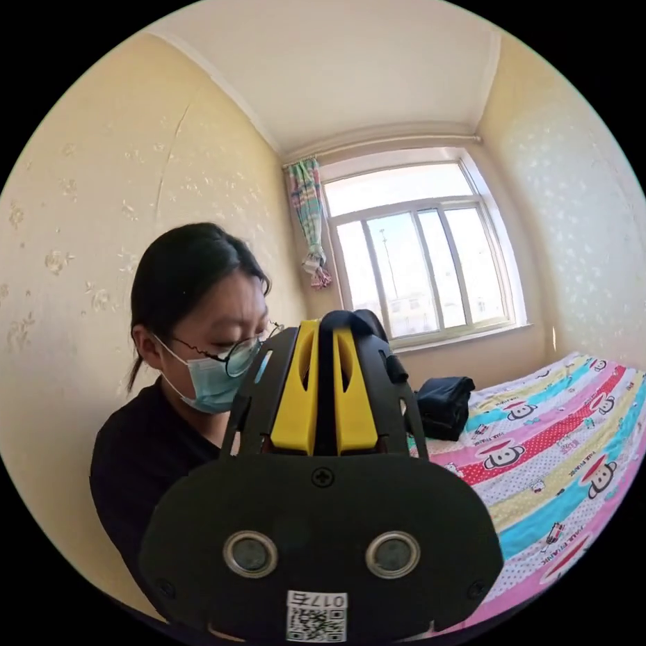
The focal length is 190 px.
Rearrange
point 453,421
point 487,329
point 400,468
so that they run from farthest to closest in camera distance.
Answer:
point 487,329 > point 453,421 > point 400,468

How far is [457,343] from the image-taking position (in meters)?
1.456

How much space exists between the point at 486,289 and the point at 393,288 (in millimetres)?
1019

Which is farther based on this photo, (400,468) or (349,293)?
(349,293)

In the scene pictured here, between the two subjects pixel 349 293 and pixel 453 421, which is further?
pixel 349 293

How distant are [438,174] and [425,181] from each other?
0.228 metres

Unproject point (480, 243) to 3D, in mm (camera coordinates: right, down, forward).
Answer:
(1659, -854, 1551)

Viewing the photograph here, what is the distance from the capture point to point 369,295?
1.875 meters

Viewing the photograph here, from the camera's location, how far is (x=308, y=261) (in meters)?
1.675

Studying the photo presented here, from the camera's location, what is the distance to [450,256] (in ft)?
5.404

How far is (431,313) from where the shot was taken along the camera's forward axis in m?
1.725

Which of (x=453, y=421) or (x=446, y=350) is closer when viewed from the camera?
(x=453, y=421)

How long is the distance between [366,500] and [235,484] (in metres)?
0.036

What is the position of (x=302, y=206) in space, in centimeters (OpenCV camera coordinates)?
(-20.5, -114.1, 171.3)

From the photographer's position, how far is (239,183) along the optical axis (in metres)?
1.063

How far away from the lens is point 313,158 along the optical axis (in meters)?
1.655

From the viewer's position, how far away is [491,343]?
1354 mm

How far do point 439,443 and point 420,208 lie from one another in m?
2.075

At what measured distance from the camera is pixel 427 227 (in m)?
1.702

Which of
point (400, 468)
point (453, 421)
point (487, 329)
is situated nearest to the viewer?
point (400, 468)

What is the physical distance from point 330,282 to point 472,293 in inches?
56.80

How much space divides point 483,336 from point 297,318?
1.655 meters

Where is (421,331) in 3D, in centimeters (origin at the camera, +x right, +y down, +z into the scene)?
(96.1, 7.9, 176.1)
